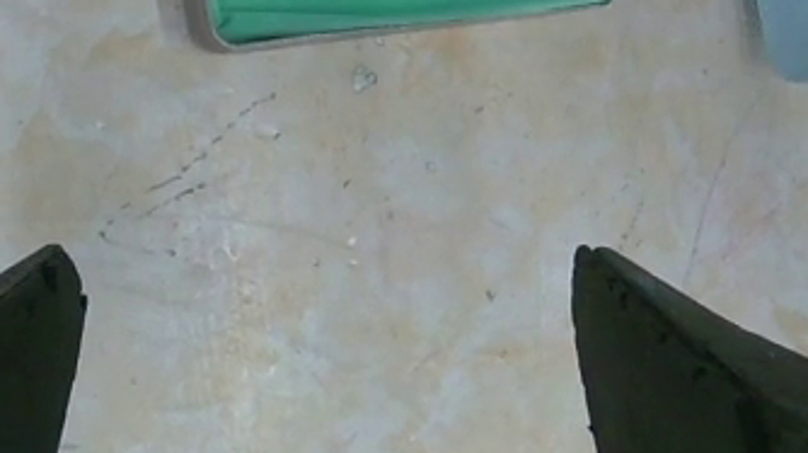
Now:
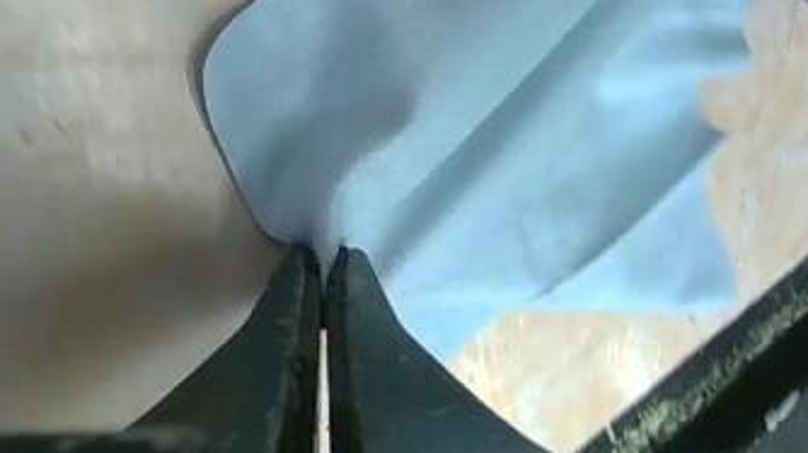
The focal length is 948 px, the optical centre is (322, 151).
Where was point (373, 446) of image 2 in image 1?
on the gripper
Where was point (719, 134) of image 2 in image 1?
hidden
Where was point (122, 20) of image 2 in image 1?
[279, 210]
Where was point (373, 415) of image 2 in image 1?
on the gripper
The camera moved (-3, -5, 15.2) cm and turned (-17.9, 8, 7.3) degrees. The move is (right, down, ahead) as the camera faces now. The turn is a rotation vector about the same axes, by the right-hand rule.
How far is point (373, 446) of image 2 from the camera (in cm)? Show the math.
Match in image 1: it moves with the camera, so can't triangulate
Estimated depth ≈ 7.5 cm
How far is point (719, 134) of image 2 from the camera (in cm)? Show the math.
Match in image 1: hidden, so can't triangulate
Estimated depth ≈ 22.4 cm
